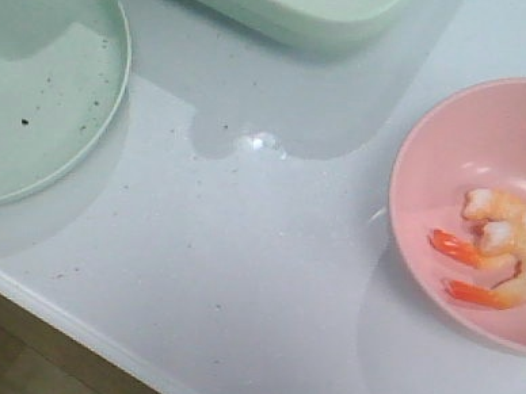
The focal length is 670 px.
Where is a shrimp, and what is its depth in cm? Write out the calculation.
Pixel: (510, 240)
Edge pixels: (473, 190), (512, 307)
Apparent size = √((512 - 473)² + (307 - 190)²) = 123 px
Real size ≈ 6.3 cm
Distance from the camera = focal length · real size / apparent size = 670 · 6.3 / 123 = 34.3 cm
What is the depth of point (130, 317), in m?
0.345
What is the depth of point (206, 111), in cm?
38.2
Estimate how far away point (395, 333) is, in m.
0.342
